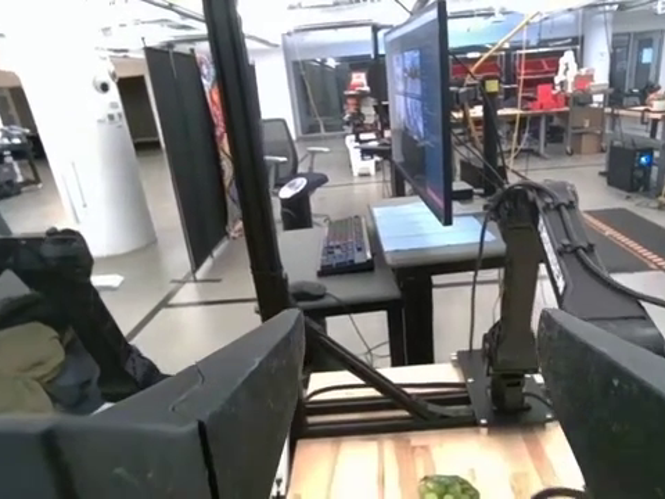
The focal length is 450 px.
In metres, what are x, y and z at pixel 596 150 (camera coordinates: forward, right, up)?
(5.124, 3.193, 1.201)

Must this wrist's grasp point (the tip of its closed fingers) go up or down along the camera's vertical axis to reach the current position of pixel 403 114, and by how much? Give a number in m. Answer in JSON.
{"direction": "up", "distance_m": 0.402}

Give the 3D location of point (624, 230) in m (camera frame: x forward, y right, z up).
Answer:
(3.790, 2.633, 0.170)

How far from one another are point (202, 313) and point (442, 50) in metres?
2.52

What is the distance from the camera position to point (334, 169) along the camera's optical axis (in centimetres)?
485.5

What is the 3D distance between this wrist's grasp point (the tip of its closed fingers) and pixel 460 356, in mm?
848

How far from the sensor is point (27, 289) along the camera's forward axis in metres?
1.65

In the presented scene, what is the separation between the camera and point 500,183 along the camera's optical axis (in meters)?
1.49

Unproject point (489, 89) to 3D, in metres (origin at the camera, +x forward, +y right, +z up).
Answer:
(1.396, 0.505, 0.512)

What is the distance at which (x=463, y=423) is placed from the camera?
750 millimetres

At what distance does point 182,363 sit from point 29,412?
109.7cm

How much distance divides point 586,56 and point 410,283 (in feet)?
17.02

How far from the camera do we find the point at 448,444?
721mm

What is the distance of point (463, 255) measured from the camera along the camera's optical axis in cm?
107.0

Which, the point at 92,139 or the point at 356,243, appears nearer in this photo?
the point at 356,243

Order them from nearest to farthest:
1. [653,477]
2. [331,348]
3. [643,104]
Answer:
[653,477] → [331,348] → [643,104]

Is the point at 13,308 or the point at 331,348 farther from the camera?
the point at 13,308

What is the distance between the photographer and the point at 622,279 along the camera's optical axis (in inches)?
117.18

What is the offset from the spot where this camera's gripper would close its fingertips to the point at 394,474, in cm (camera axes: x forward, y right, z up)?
(57.6, 7.4, -32.8)

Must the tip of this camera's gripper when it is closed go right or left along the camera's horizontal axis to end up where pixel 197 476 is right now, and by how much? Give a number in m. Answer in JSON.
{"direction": "left", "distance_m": 0.040}

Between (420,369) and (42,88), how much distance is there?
392.1cm

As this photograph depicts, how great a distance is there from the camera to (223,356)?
0.265 feet

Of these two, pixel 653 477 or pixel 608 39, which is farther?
pixel 608 39

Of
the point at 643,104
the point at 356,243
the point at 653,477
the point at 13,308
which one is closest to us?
the point at 653,477

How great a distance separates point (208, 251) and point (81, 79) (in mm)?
1625

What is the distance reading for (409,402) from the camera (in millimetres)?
755

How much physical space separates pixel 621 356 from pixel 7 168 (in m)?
6.06
